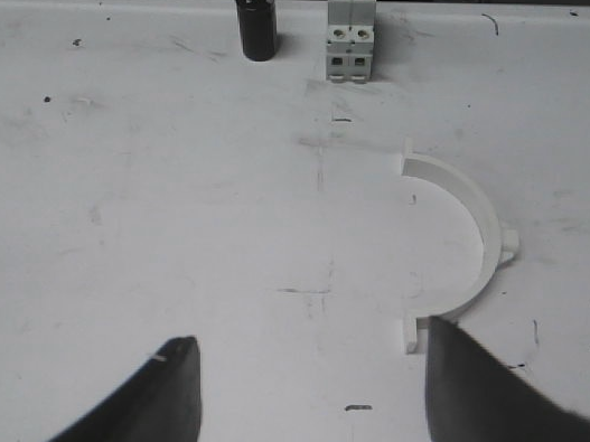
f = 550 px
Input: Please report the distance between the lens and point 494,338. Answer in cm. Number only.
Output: 33.8
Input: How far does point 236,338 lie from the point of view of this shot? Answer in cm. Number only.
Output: 34.4
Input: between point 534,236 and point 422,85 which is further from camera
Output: point 422,85
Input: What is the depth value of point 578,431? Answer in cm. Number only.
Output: 7.5
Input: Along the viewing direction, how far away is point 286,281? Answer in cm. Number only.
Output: 36.2
